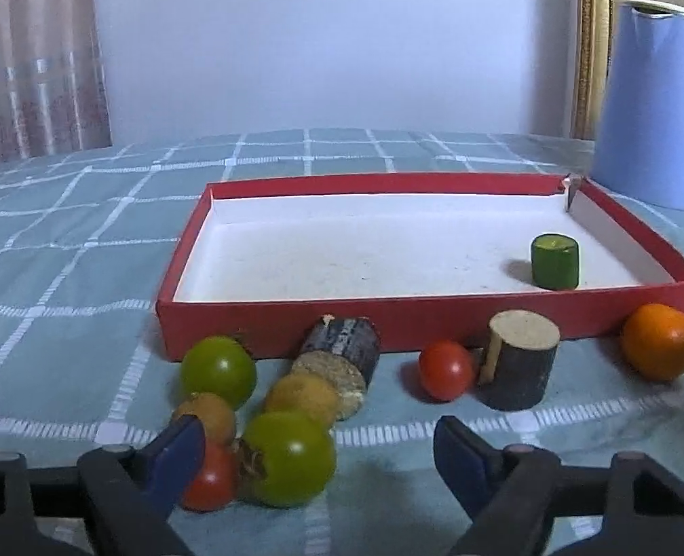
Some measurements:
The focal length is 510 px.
**Pixel 31,240 and pixel 319,138: which is further from the camera?**
pixel 319,138

**How far is pixel 138,38 from me, looking through this camera?**
1.161 m

**what is distance of pixel 647,39 to the camera**
0.429 m

**Tell me how far it is between pixel 647,39 and pixel 319,138.**
0.444 m

**So how far away from us is pixel 480,373 in this picture?**
0.225 m

**I'm trying to tell which is farther from the camera, pixel 193,238 or pixel 665,299.**
pixel 193,238

